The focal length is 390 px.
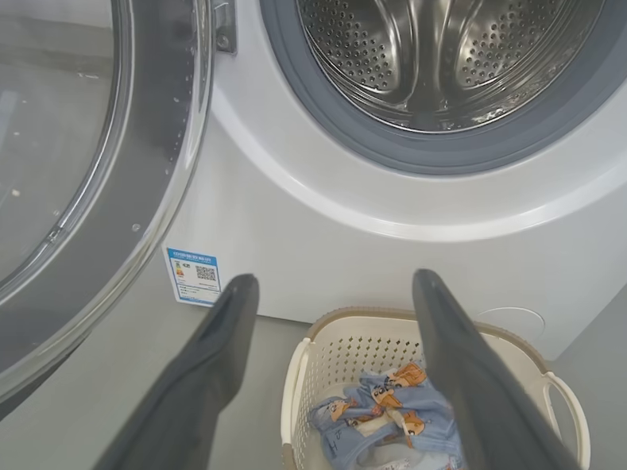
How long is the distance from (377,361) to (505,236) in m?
0.218

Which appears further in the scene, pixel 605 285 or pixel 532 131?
pixel 605 285

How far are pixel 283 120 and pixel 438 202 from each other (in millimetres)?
183

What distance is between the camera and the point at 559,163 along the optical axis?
361 millimetres

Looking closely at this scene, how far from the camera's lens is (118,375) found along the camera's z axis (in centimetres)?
51.4

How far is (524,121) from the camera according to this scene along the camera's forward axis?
0.351 m

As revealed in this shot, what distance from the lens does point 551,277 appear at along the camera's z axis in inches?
17.28

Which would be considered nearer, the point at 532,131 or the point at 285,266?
the point at 532,131

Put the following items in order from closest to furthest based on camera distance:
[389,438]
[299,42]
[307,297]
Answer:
[299,42] → [389,438] → [307,297]

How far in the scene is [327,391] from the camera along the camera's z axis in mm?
499

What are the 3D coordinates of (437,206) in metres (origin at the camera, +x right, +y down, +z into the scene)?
(0.133, -0.030, 0.417)

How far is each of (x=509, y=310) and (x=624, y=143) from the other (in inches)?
9.41

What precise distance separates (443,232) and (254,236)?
21.3 centimetres

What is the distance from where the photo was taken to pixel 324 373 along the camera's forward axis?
492 mm

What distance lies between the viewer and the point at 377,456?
404 mm

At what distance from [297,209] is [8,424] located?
0.400 metres

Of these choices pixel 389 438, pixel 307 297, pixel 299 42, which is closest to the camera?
pixel 299 42

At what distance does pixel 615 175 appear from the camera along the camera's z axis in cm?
34.8

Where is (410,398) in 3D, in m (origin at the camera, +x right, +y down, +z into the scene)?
(0.102, 0.173, 0.420)

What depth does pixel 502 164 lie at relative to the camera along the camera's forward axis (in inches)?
14.70

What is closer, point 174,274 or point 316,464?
point 316,464

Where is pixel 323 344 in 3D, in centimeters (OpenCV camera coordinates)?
(1.1, 12.3, 45.4)

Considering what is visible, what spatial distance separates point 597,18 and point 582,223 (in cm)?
19.4
